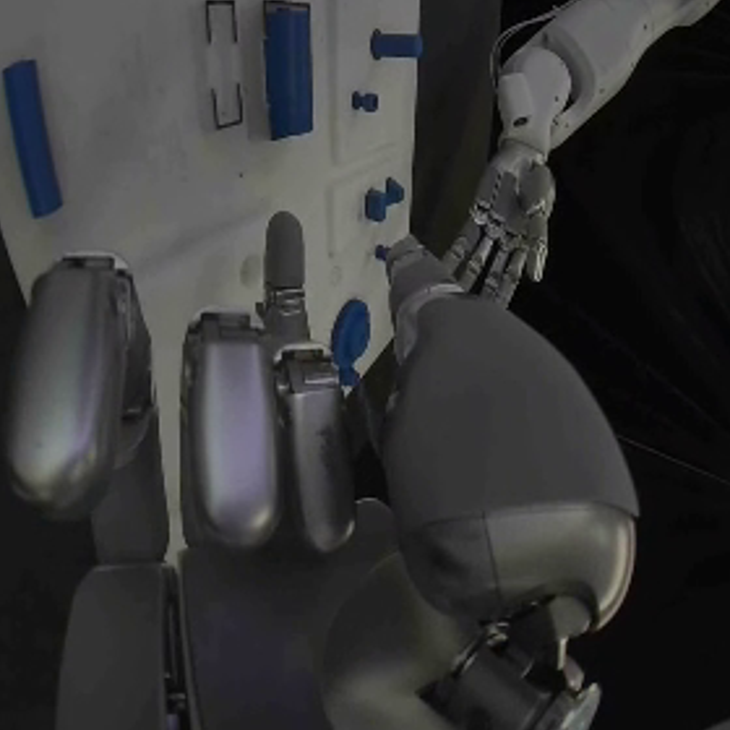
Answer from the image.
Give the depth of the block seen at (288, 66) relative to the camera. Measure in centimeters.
16.2 cm

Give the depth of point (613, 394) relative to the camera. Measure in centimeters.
82.0 cm

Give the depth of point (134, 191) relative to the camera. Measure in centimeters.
14.1 cm

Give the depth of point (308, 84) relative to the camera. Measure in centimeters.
17.5 cm

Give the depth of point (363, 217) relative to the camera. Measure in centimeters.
31.9 cm

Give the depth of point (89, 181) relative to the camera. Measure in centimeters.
12.0 cm

